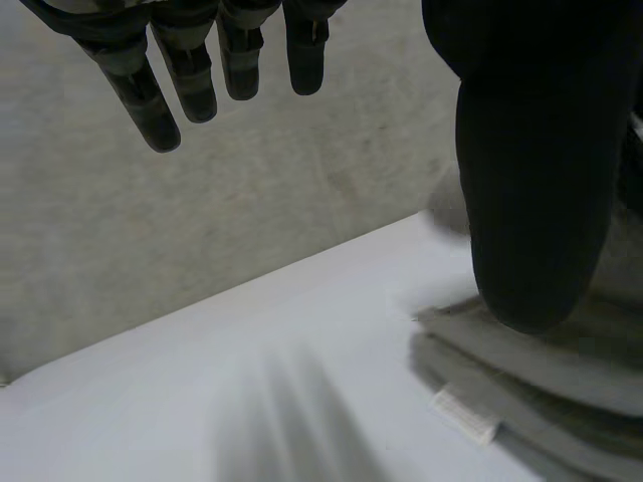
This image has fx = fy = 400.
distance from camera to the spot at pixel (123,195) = 23.8 inches
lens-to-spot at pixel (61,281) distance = 23.5 inches
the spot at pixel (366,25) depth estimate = 26.0 inches
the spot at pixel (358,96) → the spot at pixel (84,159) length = 17.5 inches
